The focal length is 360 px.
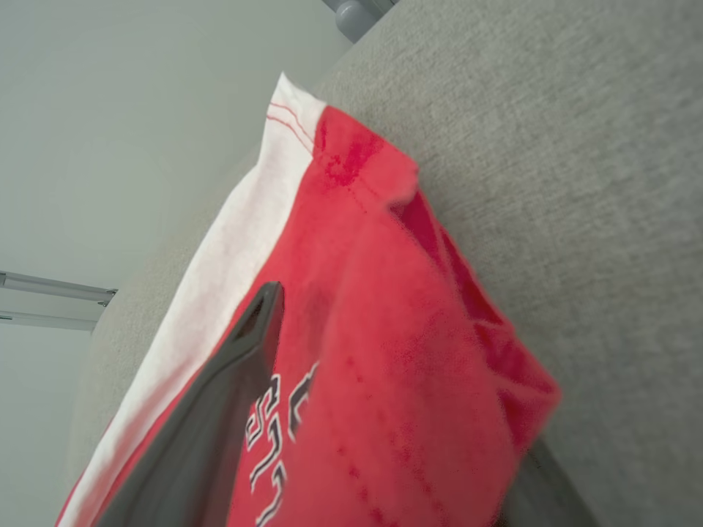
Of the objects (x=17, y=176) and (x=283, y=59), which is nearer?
(x=283, y=59)

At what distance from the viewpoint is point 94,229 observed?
789 mm

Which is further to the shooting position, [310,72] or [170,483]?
[310,72]

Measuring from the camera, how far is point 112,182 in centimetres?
66.7

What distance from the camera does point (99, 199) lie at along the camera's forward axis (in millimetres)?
703

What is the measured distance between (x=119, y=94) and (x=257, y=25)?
236 mm

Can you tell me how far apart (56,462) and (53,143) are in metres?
0.755

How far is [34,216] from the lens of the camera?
71.4 cm

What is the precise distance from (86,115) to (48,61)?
9.4 centimetres

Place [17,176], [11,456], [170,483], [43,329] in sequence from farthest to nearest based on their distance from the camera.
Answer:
[43,329] → [11,456] → [17,176] → [170,483]

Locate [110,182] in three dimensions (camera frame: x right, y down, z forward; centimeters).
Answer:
(-46.7, -15.7, 66.6)

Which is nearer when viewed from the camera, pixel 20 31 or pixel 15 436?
pixel 20 31

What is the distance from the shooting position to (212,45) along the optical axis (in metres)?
0.461

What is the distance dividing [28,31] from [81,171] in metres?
0.278

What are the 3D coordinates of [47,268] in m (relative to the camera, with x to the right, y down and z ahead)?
(-0.814, 0.013, 0.904)

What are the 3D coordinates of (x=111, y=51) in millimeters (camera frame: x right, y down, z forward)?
(-315, -280, 445)

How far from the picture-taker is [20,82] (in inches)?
17.97

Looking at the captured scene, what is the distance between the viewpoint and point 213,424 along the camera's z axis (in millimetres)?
66

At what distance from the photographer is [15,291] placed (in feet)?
2.866

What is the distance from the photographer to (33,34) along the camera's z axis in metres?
0.406

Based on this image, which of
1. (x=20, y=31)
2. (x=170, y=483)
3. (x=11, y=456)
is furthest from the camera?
(x=11, y=456)

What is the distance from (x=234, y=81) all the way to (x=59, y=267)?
2.548 feet

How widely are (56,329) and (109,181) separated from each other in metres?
0.525
